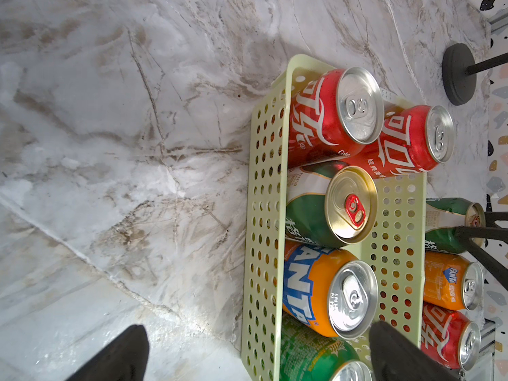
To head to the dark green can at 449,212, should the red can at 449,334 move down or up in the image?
up
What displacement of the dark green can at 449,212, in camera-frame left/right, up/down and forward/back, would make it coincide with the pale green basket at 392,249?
left: 5.2 cm, down: 4.6 cm, forward: 2.7 cm
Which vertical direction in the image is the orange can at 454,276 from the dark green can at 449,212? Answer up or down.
down
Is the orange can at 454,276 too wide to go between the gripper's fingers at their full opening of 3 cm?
yes
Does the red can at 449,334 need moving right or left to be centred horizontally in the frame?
left
